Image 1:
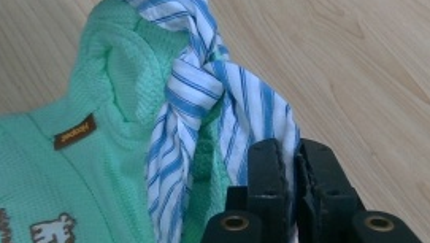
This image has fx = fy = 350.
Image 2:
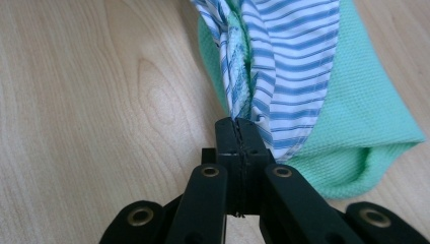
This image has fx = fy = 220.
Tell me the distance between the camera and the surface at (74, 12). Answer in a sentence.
The distance from the camera to the surface at (74, 12) is 137 millimeters.
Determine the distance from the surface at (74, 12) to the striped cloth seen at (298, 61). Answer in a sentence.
From the surface at (74, 12) to the striped cloth seen at (298, 61) it is 143 millimeters.
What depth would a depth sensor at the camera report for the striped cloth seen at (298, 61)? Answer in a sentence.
Relative to the camera, the striped cloth seen at (298, 61) sits at a depth of 135 millimeters.
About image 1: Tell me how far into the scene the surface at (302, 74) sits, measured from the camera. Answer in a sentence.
The surface at (302, 74) sits 248 millimeters from the camera.
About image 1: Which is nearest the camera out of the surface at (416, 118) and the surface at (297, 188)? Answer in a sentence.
Between the surface at (416, 118) and the surface at (297, 188), the lens is nearest to the surface at (297, 188).
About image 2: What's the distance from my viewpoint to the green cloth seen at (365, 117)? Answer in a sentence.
The green cloth seen at (365, 117) has a depth from the camera of 146 millimeters.
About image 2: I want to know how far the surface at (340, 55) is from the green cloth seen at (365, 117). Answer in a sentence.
The surface at (340, 55) and the green cloth seen at (365, 117) sit about 46 millimeters from each other.
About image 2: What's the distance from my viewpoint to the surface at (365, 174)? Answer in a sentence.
From the lens, the surface at (365, 174) is about 135 millimeters away.
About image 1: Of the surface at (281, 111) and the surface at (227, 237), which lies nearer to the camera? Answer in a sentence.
The nearer to the camera, of the surface at (281, 111) and the surface at (227, 237), is the surface at (227, 237).
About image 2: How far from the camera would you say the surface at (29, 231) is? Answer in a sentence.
The surface at (29, 231) is at a depth of 100 millimeters.
